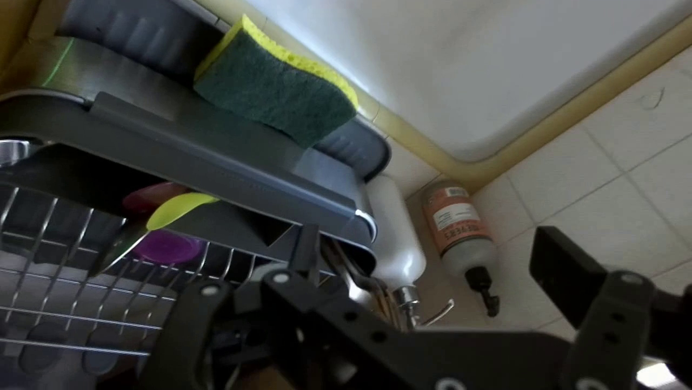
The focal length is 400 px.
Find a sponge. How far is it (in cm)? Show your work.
Location: (260, 82)
Endpoints: (212, 49), (337, 127)
Size in the image = √((337 - 212)² + (127 - 49)²) = 147 px
Real size ≈ 11.5 cm
Distance = focal length · real size / size in the image = 400 · 11.5 / 147 = 31.3 cm
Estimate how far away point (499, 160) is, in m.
0.546
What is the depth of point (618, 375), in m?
0.071
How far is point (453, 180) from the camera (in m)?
0.549
